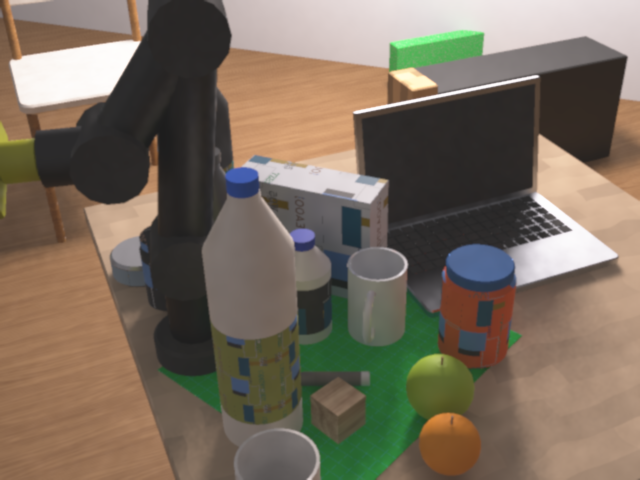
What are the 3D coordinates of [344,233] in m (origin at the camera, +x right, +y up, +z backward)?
(0.031, 0.008, -1.041)

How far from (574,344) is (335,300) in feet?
1.009

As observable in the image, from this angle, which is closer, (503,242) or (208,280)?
(208,280)

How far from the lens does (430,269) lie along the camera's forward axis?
1127 mm

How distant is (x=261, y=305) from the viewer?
0.771 m

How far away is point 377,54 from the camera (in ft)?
12.037

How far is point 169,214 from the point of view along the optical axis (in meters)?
0.879

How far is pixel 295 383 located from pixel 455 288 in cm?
21.3

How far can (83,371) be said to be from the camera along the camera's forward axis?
6.715ft

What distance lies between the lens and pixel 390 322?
99.8cm

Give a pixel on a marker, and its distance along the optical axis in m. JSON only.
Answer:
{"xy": [330, 376], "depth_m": 0.949}

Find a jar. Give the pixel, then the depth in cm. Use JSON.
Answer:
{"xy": [477, 305], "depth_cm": 91.8}

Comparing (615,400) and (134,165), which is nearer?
(134,165)

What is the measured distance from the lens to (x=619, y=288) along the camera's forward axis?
1103 millimetres

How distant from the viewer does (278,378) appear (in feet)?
2.717

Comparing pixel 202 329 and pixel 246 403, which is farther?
pixel 202 329

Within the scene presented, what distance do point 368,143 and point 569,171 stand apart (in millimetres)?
417

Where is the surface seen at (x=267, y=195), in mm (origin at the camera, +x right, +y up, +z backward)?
(-68, 57, -1061)

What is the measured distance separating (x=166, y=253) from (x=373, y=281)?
0.243 metres
